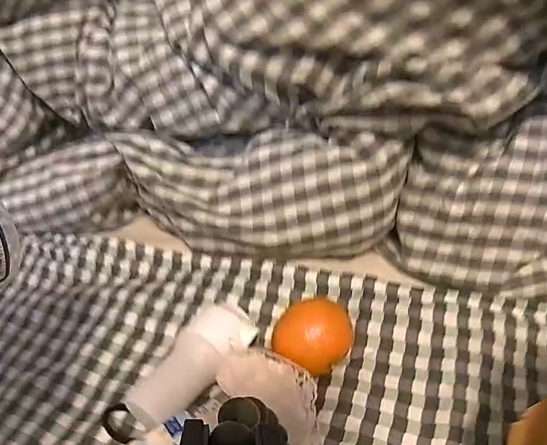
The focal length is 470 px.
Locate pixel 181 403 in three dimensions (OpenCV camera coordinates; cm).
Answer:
(-5.6, 11.0, 26.8)

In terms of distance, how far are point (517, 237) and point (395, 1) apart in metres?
0.190

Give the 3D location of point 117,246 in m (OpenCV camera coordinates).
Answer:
(-0.143, 0.020, 0.414)

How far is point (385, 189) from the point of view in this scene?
14.11 inches

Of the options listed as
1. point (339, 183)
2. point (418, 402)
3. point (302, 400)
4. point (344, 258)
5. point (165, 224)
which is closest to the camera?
point (302, 400)

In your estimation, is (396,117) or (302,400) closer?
(302,400)

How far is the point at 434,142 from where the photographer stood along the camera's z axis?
34.9cm

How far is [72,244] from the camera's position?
425mm

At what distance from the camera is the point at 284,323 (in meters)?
0.295

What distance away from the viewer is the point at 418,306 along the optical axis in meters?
0.334

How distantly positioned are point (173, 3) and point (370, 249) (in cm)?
27.4

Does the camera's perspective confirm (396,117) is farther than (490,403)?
Yes

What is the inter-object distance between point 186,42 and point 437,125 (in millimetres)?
203

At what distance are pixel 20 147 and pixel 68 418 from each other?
12.49 inches

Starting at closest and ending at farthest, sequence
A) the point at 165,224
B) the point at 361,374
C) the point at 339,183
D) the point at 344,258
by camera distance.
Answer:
the point at 361,374 < the point at 339,183 < the point at 344,258 < the point at 165,224

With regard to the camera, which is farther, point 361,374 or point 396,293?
point 396,293

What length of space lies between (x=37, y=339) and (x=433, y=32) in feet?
1.258

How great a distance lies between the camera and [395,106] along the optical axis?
0.318 meters

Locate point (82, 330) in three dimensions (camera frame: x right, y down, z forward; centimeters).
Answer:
(-15.4, 8.4, 34.7)

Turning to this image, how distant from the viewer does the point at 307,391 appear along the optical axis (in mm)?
260

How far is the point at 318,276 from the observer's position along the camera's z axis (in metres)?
0.372

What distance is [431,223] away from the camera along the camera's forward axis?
14.08 inches

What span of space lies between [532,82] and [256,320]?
27.5 cm
